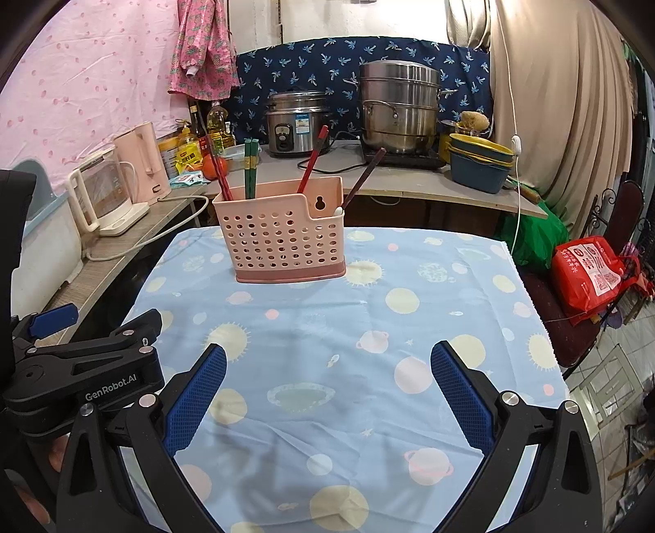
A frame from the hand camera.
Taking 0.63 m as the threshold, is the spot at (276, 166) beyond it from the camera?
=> Yes
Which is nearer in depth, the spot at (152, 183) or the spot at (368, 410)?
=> The spot at (368, 410)
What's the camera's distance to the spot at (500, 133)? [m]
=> 0.77 m
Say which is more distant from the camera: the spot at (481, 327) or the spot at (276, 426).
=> The spot at (481, 327)
